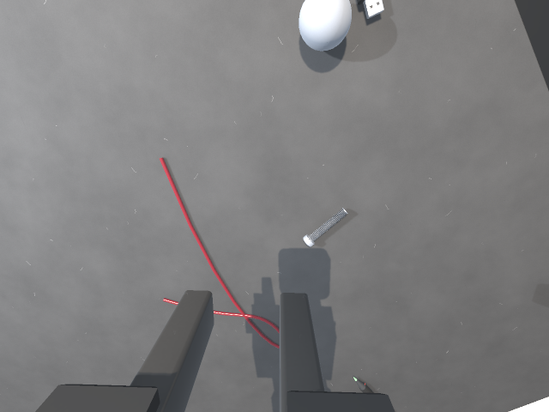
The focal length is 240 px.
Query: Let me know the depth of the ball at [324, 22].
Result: 166 mm.
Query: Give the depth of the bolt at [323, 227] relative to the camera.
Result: Its depth is about 246 mm.
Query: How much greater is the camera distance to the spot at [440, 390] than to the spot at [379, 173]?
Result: Looks like 91 mm.
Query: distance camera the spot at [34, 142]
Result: That's 236 mm.
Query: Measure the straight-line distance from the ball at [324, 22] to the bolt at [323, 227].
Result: Just about 168 mm.
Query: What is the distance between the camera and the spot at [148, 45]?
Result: About 206 mm from the camera.
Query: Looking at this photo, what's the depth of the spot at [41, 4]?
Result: The camera is 200 mm from the spot at [41, 4].
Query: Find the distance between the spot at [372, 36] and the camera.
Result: 199 mm from the camera.
